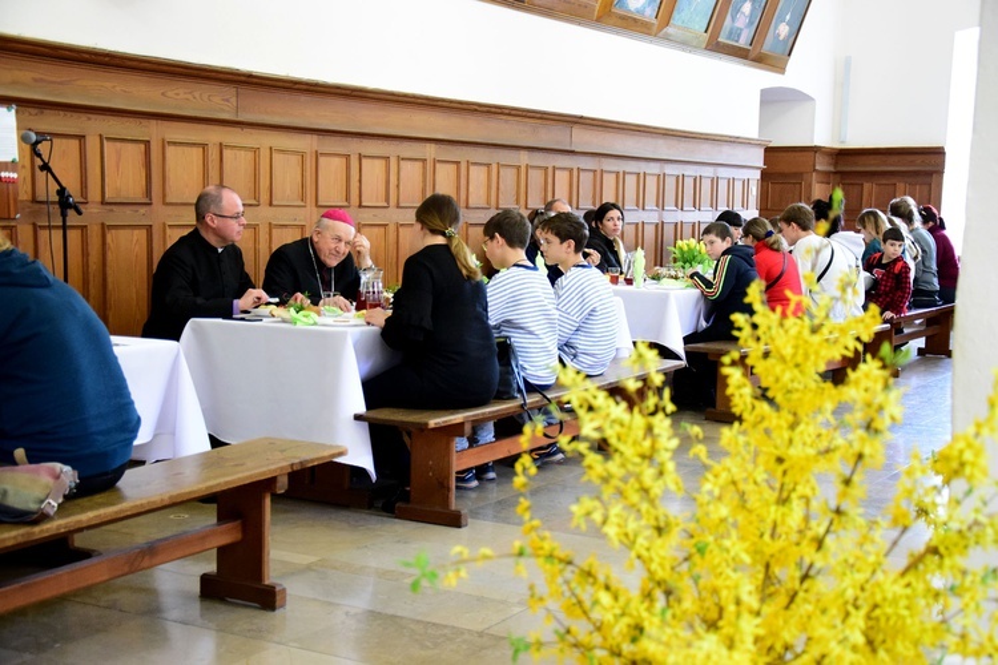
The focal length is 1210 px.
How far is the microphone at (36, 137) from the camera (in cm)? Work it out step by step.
Edges: (21, 133), (52, 142)
Real size across the line of sight ≈ 15.4 cm
Apparent size = √((52 - 21)² + (142 - 133)²) = 32 px
Depth = focal length × real size / apparent size = 1210 × 15.4 / 32 = 582.3 cm
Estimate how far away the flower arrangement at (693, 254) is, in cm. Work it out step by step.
Edges: (671, 261), (712, 261)
Real size across the line of sight ≈ 31.6 cm
Apparent size = 712 - 671 = 41 px
Depth = focal length × real size / apparent size = 1210 × 31.6 / 41 = 932.6 cm
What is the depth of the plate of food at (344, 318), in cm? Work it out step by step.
Edges: (317, 319), (364, 318)
Real size across the line of sight ≈ 21.6 cm
Apparent size = √((364 - 317)² + (319 - 318)²) = 47 px
Depth = focal length × real size / apparent size = 1210 × 21.6 / 47 = 556.1 cm
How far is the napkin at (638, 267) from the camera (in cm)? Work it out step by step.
Edges: (639, 247), (638, 287)
Real size across the line of sight ≈ 27.2 cm
Apparent size = √((639 - 638)² + (287 - 247)²) = 40 px
Depth = focal length × real size / apparent size = 1210 × 27.2 / 40 = 822.8 cm
